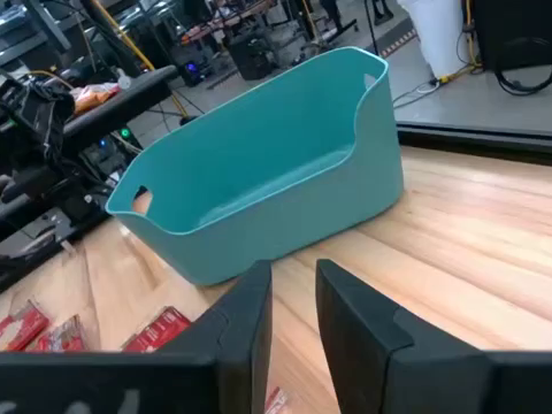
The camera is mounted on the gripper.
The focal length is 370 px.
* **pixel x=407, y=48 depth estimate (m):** 3.446
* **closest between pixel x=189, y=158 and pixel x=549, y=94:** pixel x=189, y=158
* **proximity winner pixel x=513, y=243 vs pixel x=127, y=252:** pixel x=513, y=243
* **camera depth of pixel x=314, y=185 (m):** 0.317
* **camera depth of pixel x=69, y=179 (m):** 0.634
